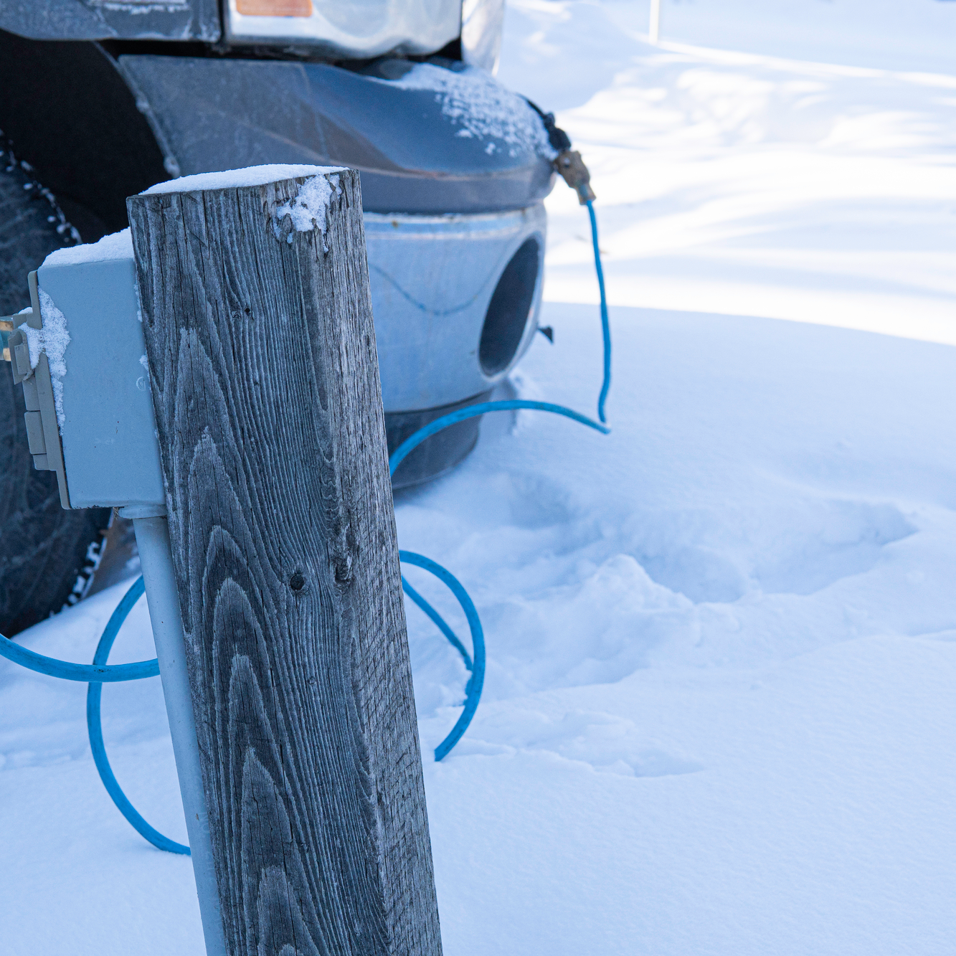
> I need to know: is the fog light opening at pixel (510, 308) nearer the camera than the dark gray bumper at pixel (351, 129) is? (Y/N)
N.
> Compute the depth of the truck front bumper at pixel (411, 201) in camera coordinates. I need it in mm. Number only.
1641
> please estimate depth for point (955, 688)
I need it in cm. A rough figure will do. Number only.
136
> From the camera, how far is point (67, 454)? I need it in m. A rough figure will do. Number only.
0.92
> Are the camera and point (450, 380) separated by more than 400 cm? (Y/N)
N.
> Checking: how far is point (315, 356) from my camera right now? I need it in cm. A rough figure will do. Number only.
88
